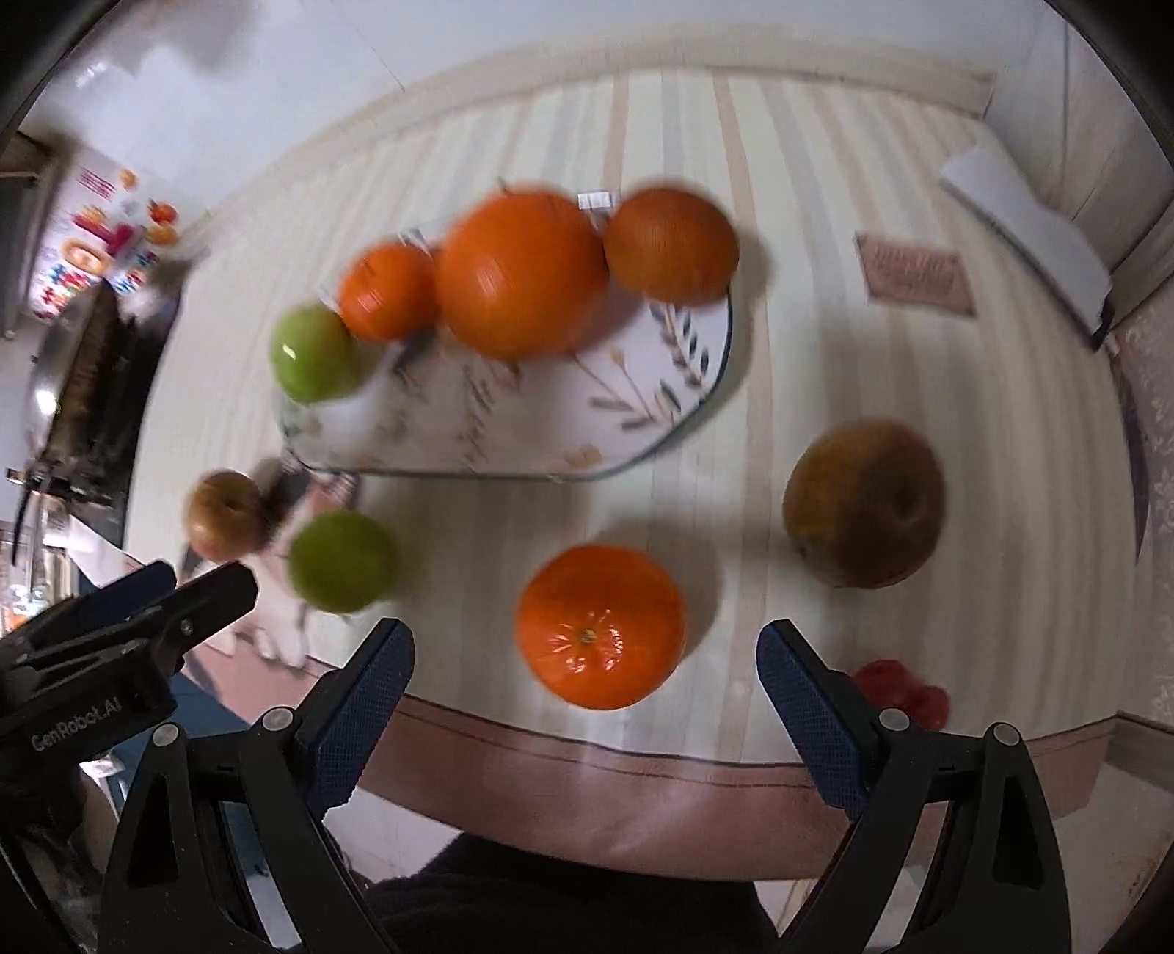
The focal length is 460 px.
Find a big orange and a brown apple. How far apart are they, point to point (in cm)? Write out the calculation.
Big orange: at (601, 614), depth ≈ 15.3 cm
Brown apple: at (866, 492), depth ≈ 12.8 cm
Difference across the image ≈ 9.6 cm
Depth difference = 15.3 - 12.8 = 2.5 cm
Straight-line distance = sqrt(difference across the image^2 + depth difference^2) = sqrt(9.6^2 + 2.5^2) = 9.9 cm
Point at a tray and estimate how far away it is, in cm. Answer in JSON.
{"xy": [438, 409], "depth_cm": 23.6}
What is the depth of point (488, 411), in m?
0.226
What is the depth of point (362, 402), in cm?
25.3
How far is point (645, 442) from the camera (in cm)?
18.4
